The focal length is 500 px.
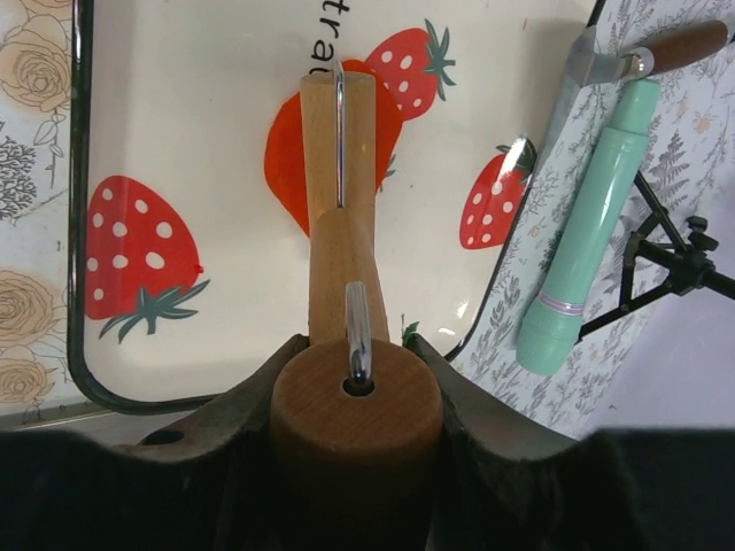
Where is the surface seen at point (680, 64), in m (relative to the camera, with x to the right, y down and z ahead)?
(0.212, -0.143, 0.339)

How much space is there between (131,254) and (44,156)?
56mm

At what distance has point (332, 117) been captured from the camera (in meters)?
0.184

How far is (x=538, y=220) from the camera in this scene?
1.245 feet

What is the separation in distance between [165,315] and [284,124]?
11.6 centimetres

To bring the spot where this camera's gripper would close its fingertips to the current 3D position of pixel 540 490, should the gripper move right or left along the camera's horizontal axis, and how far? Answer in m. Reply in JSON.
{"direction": "right", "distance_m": 0.020}

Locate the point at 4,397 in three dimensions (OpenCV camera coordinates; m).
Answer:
(-0.178, 0.060, 0.236)

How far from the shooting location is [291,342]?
0.131 metres

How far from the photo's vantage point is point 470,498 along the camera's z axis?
2.65 inches

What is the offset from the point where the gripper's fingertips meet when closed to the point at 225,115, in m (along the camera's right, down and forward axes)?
(-0.061, -0.093, 0.077)

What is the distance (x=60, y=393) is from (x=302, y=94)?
0.640 ft

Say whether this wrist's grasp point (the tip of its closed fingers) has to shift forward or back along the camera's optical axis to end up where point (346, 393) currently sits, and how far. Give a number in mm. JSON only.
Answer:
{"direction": "back", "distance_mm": 57}

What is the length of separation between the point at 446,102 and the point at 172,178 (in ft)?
0.512

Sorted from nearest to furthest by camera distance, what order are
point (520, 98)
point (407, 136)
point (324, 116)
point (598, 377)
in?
point (324, 116), point (407, 136), point (520, 98), point (598, 377)

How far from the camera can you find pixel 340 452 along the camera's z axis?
81 mm

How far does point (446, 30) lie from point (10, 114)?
0.205 metres

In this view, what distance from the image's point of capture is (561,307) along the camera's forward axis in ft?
1.290

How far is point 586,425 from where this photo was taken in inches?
24.30

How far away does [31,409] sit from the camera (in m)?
0.246

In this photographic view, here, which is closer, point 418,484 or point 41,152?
point 418,484

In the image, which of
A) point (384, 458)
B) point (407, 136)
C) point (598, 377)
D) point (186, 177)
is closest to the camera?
point (384, 458)

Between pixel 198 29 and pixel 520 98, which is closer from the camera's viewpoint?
pixel 198 29

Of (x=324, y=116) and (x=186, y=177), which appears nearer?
(x=324, y=116)

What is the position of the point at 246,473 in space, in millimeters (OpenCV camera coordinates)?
(-19, 30, 75)

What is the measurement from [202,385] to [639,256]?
41.1cm

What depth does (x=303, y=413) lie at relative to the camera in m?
0.088

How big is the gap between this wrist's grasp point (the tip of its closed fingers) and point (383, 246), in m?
0.169
